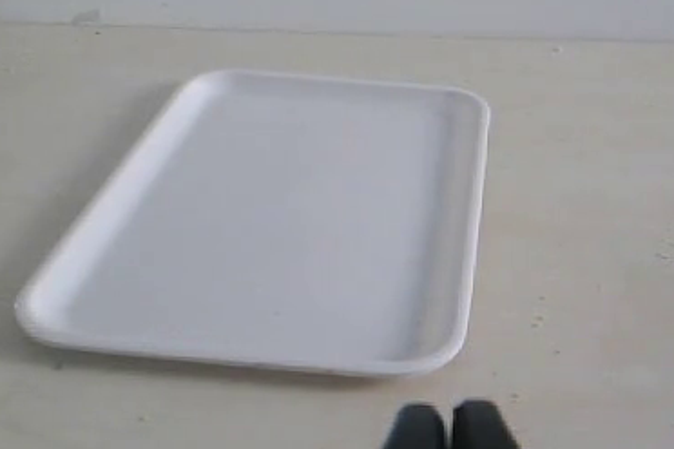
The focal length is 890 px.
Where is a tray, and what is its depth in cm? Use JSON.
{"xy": [287, 221], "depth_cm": 46.7}
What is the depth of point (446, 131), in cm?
55.7
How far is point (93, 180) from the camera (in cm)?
48.8
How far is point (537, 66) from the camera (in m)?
0.65
